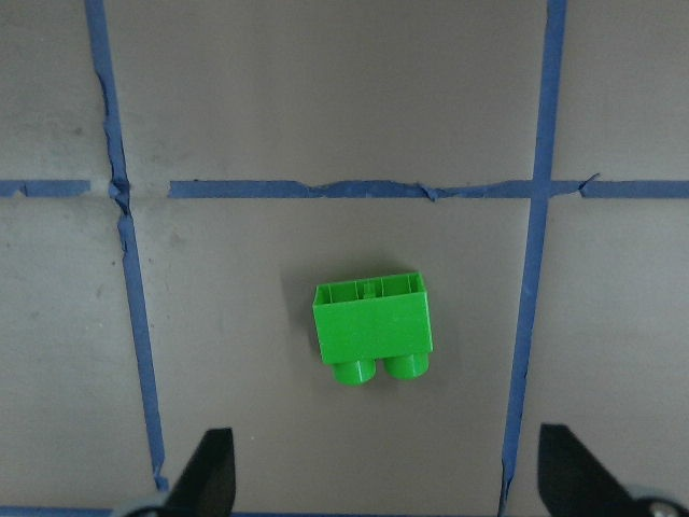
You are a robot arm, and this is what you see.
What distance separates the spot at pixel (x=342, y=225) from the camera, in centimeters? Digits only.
29.2
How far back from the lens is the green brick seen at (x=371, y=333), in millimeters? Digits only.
276
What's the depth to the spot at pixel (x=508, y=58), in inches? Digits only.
10.3
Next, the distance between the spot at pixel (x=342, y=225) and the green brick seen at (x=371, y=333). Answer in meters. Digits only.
0.065
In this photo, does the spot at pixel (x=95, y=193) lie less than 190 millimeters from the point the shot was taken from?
no
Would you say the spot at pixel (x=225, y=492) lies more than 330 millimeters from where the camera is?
no
